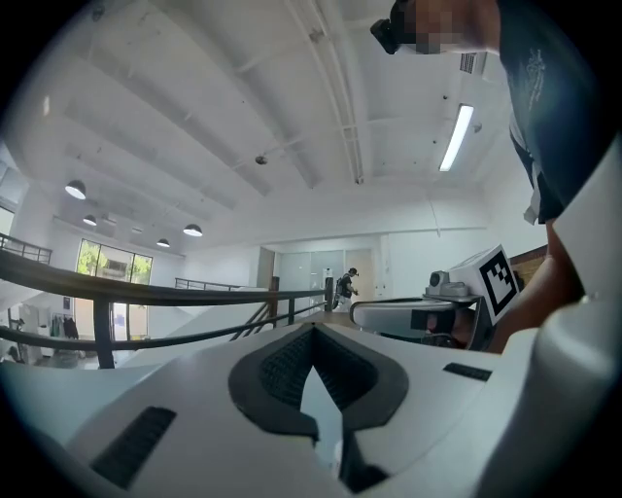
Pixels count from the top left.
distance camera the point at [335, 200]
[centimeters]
322 centimeters
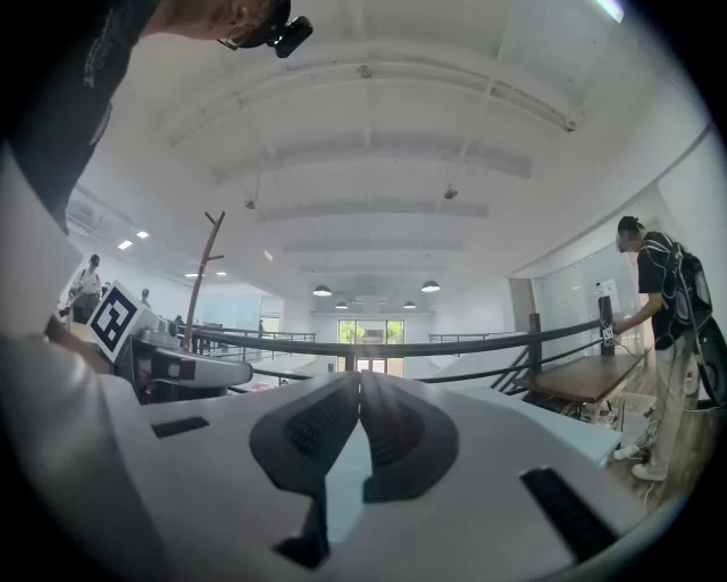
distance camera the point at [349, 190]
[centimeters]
312 centimeters
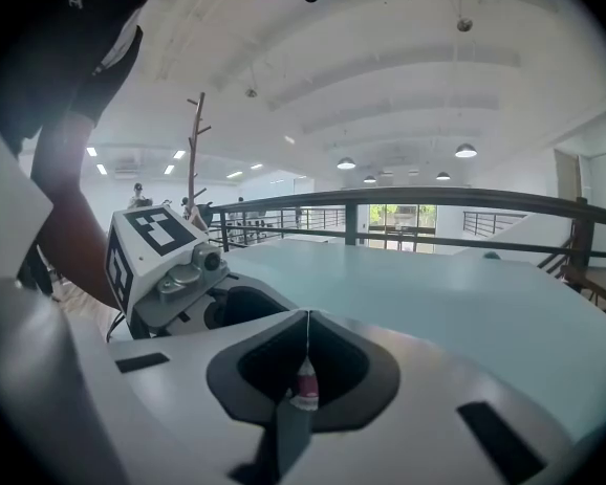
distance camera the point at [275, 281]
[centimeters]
42 centimeters
